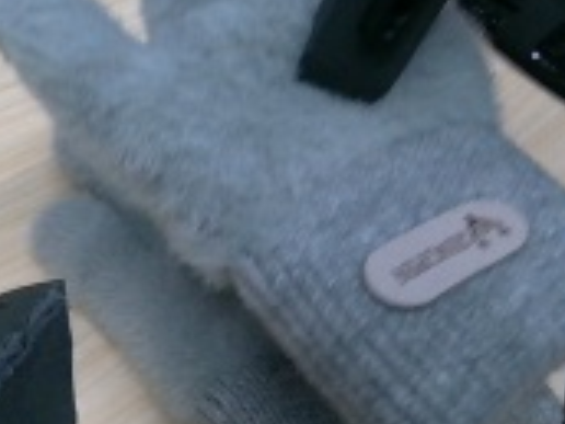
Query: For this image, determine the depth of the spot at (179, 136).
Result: 16.2 centimeters
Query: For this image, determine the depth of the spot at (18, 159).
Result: 29.5 centimeters
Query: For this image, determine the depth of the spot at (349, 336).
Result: 14.0 centimeters
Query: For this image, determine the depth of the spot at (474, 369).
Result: 13.4 centimeters
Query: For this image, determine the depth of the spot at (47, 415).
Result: 8.3 centimeters
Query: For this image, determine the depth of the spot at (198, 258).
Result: 15.9 centimeters
